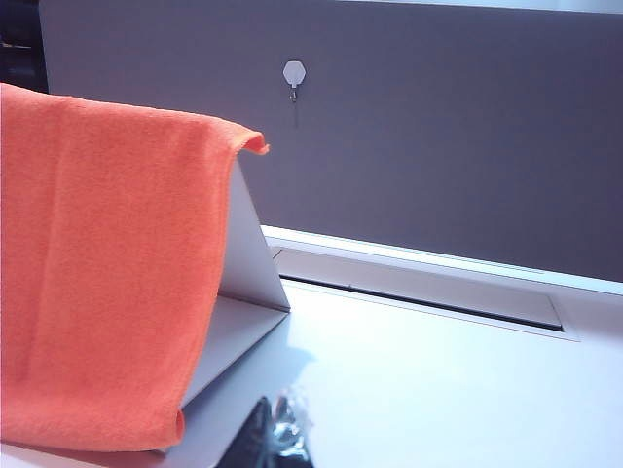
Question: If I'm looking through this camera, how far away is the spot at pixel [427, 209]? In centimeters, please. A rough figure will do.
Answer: I'd estimate 62 cm.

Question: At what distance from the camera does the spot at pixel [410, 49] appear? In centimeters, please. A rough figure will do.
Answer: It's roughly 56 cm from the lens.

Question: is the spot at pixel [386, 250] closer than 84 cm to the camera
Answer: yes

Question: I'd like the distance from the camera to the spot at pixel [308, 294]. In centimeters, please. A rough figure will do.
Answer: It's about 54 cm away.

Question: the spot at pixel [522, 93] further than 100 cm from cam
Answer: no

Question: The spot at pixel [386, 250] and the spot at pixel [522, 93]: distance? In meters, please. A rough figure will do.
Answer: ~0.27 m

